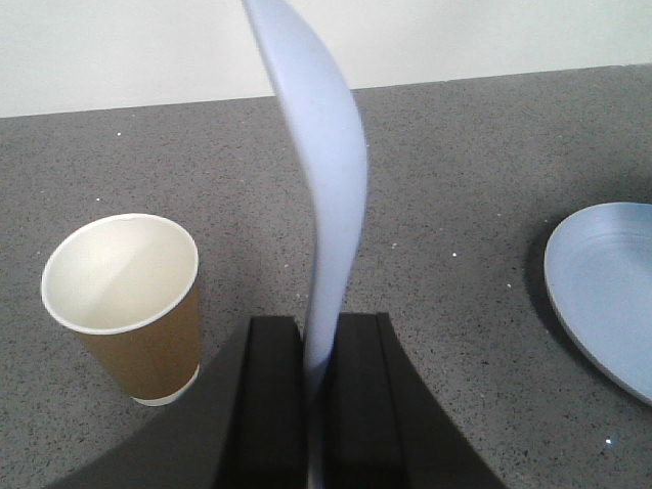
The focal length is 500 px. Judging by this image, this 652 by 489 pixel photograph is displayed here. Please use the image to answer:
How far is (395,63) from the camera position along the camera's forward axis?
26.02 inches

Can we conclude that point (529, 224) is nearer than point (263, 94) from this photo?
Yes

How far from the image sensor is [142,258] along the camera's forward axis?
1.125ft

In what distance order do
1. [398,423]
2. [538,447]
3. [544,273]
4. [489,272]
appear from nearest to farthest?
[398,423] < [538,447] < [544,273] < [489,272]

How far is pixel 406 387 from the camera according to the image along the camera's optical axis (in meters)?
0.090

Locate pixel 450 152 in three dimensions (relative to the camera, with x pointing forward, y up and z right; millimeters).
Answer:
(596, 108, 147)

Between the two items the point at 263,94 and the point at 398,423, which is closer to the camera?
the point at 398,423

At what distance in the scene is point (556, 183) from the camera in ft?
1.870

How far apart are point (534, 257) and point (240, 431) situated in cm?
46.6

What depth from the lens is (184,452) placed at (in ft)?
0.225

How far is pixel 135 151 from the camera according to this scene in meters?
0.568

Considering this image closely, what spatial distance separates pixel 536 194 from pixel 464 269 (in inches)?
5.83

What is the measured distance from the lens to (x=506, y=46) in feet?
2.234

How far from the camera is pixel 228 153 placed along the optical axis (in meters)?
0.574

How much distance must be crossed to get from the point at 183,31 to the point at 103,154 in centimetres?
16.6

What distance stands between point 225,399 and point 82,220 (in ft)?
1.558

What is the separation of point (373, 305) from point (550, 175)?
28.3cm

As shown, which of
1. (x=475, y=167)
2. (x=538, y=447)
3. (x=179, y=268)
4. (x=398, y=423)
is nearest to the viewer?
(x=398, y=423)

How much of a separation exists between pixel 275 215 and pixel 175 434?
0.446m

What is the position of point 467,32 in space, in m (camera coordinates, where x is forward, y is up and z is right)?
(0.649, 0.274, 0.182)

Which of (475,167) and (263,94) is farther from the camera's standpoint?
(263,94)

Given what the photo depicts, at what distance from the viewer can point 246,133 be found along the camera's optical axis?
1.969 feet

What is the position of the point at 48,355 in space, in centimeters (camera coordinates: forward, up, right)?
(39.8, -8.7, -21.7)
